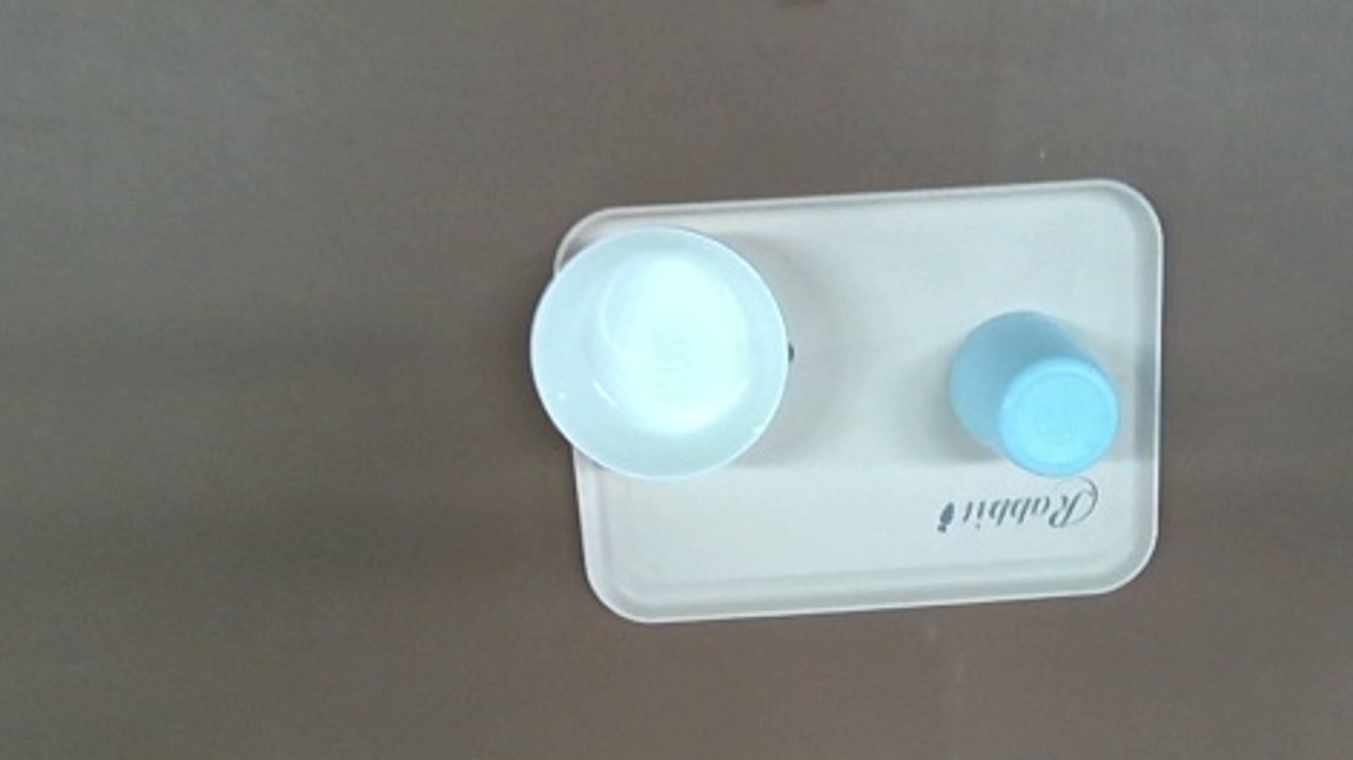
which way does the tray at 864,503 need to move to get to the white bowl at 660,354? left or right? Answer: left
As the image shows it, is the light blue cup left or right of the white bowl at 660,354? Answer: right
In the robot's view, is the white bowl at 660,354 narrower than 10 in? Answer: yep
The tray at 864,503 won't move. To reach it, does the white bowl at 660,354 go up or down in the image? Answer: down
